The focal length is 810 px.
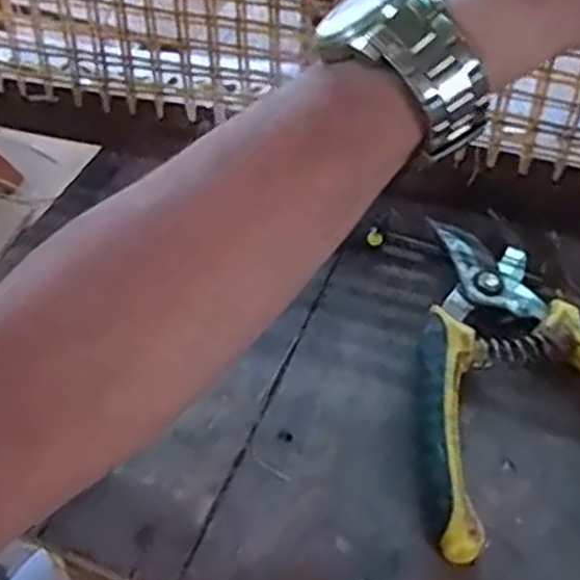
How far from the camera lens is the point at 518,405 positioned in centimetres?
38.5

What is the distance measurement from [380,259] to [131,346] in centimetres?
19.8

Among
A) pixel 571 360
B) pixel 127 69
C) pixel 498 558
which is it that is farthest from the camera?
pixel 127 69

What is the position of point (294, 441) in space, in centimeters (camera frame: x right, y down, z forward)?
(0.2, 6.7, 37.1)

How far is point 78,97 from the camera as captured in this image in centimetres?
46.4

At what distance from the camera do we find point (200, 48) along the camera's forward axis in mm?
426

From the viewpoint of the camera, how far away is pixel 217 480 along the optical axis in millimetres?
356

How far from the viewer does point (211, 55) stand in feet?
1.399

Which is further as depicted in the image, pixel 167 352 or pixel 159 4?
pixel 159 4

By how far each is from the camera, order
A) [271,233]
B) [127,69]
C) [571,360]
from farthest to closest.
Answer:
[127,69]
[571,360]
[271,233]

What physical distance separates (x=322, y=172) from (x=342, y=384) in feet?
0.498

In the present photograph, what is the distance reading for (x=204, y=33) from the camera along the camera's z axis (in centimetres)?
41.8

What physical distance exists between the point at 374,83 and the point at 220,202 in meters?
0.064

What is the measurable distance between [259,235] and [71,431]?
0.093m

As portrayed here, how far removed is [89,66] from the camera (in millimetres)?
451

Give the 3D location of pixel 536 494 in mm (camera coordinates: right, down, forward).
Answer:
(104, 85, 357)

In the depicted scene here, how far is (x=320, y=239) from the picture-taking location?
11.21 inches

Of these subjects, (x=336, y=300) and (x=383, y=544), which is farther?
(x=336, y=300)

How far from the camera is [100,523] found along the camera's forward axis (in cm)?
34.3

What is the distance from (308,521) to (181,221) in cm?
14.8

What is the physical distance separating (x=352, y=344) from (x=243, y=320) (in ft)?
0.423

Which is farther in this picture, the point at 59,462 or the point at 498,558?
the point at 498,558

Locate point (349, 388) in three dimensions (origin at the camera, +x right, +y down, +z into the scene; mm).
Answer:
(28, 45, 390)
